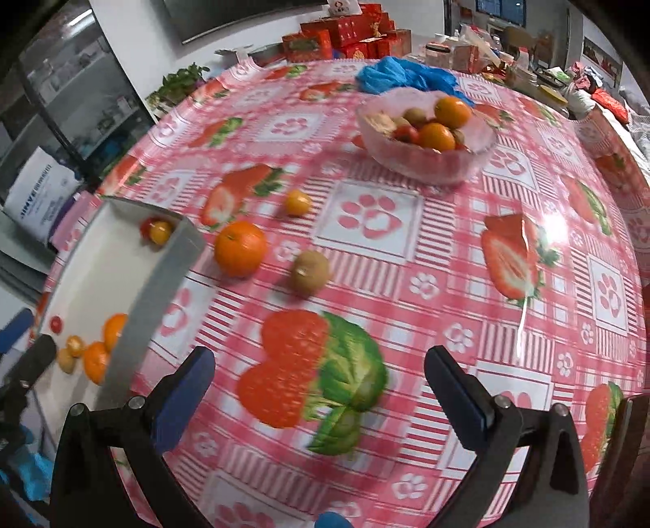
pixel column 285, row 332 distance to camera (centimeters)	15.5
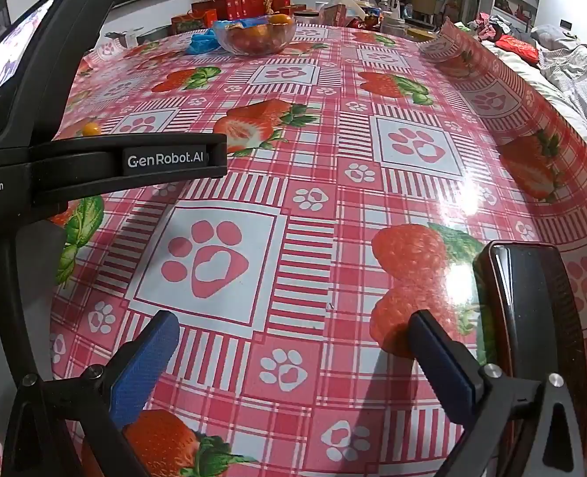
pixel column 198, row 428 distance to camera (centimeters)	8.6
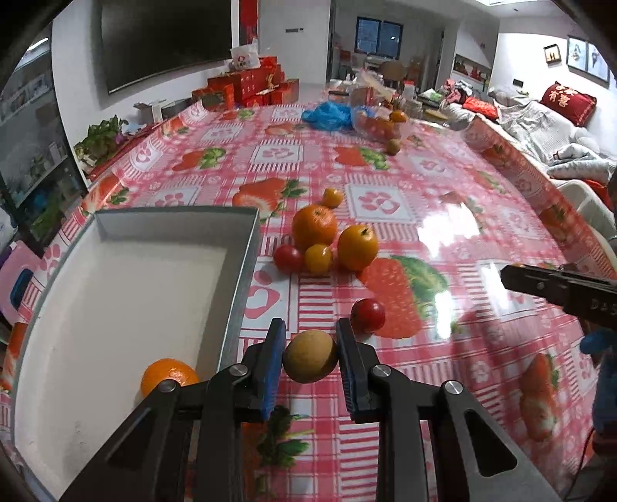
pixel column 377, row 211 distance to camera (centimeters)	24.9
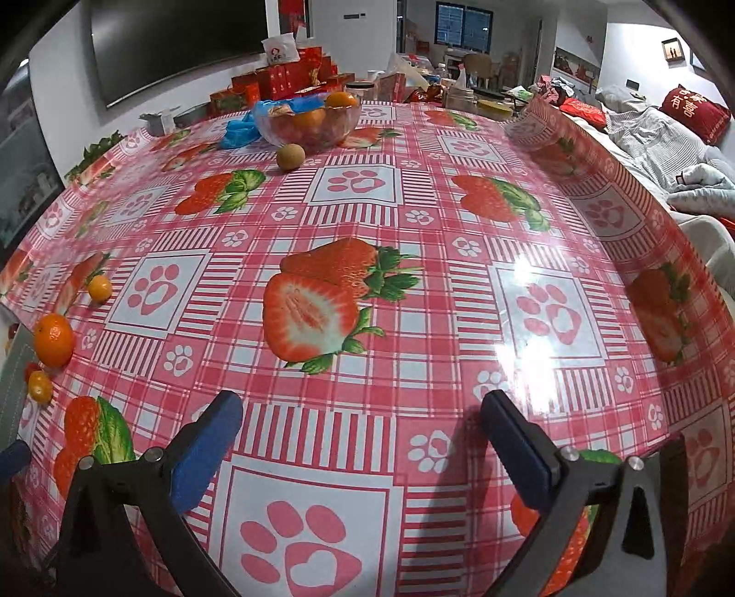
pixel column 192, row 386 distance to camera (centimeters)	11.7
